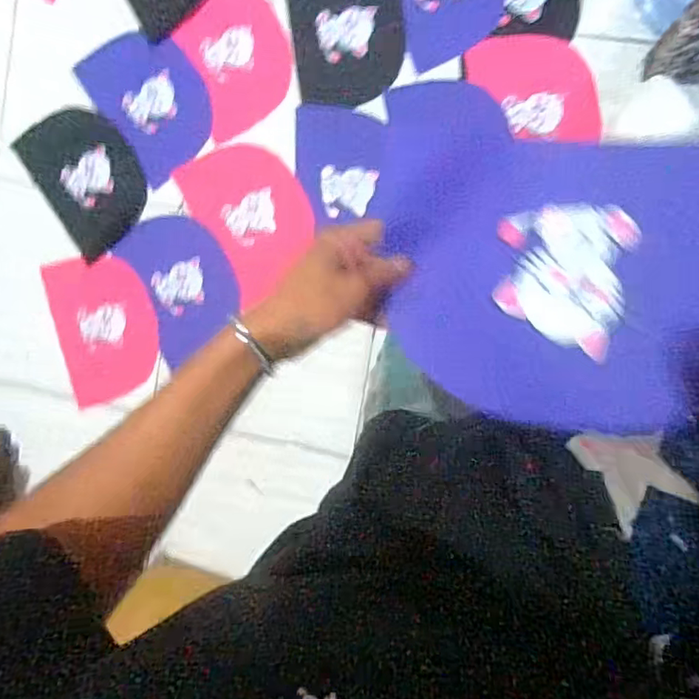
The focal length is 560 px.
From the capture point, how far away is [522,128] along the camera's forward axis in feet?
3.024

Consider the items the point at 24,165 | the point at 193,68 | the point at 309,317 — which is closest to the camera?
the point at 309,317

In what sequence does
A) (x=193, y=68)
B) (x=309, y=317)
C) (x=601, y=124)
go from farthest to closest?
(x=193, y=68), (x=601, y=124), (x=309, y=317)

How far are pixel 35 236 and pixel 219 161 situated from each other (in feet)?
1.659

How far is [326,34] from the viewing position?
3.168ft

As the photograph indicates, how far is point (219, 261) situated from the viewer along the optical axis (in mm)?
1075

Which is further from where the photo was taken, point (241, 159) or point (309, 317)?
point (241, 159)

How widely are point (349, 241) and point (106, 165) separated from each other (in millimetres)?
888

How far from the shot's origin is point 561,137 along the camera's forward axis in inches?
35.96

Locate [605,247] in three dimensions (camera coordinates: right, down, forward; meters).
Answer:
(0.183, -0.074, 0.387)

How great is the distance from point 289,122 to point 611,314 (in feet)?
2.581

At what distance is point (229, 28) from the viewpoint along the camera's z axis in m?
1.003

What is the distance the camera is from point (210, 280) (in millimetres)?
1085

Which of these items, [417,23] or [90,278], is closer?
[417,23]

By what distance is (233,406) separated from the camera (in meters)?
0.385

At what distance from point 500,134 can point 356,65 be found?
29.0 centimetres

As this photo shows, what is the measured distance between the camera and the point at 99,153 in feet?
3.533

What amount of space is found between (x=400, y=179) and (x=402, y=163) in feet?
0.097

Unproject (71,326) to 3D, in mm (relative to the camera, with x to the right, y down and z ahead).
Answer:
(-550, -52, 1134)

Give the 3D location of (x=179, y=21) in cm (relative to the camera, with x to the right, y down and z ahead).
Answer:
(-32.7, -63.4, 102.7)

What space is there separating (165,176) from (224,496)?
0.631 m

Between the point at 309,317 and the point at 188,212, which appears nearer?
the point at 309,317

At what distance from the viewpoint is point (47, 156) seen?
1.089 metres
